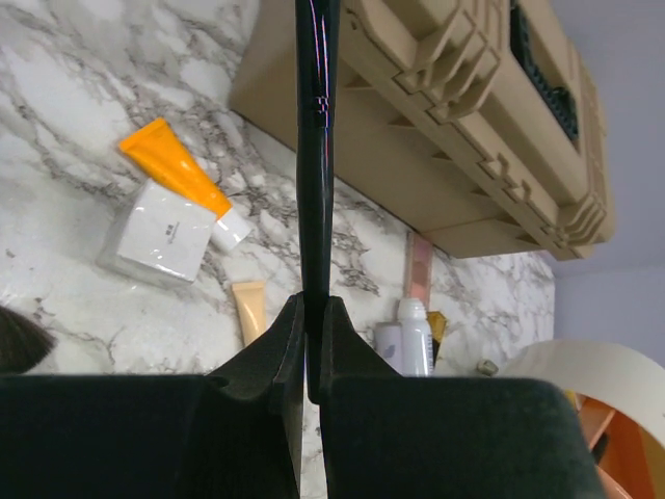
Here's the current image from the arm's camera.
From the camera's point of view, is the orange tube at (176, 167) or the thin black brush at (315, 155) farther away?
The orange tube.
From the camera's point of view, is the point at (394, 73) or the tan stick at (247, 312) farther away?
The tan stick at (247, 312).
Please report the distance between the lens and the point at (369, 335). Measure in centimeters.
~47.3cm.
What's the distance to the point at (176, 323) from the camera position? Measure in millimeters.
~320mm.
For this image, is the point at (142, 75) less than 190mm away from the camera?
No.
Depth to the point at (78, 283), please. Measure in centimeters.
~27.7cm.
